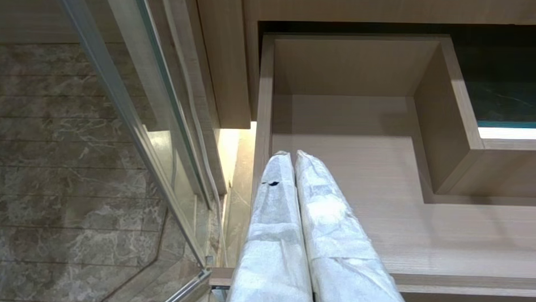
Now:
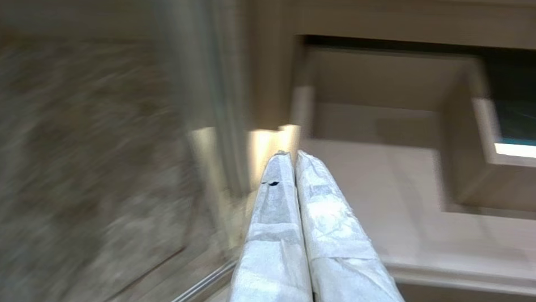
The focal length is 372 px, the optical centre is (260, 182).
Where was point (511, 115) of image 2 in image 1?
[488, 97]
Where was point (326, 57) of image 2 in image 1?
[289, 45]
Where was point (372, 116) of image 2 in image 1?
[344, 105]
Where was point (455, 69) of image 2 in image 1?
[427, 51]
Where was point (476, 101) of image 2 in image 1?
[455, 83]
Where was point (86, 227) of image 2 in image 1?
[49, 244]
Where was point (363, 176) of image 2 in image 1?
[337, 171]
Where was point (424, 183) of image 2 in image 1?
[401, 173]
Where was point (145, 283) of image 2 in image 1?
[115, 300]
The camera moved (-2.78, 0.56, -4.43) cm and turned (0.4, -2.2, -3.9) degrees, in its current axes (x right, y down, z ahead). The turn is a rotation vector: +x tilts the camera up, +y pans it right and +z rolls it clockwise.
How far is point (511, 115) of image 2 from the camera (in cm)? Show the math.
Match in image 1: (488, 97)
Lens distortion: small
With the camera's turn undone = (488, 97) rotated by (-0.4, 2.2, 3.9) degrees = (513, 114)
Parallax in x = 513 - 511 = 2 px, too small to triangulate
Depth ≈ 73.8 cm
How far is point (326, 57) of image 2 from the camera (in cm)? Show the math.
Match in image 1: (289, 45)
Lens distortion: small
With the camera's turn undone = (289, 45) rotated by (-0.4, 2.2, 3.9) degrees = (313, 50)
Parallax in x = 313 - 326 = -13 px
Pixels from centre = 313 - 260 = 53 px
Depth = (focal length × move right - pixels from centre × move ahead) / parallax = (372 × (-2.78) - 53 × (-4.43)) / (-13) = (-1034.16 - (-234.79)) / (-13) = -799.37 / (-13) = 61.5 cm
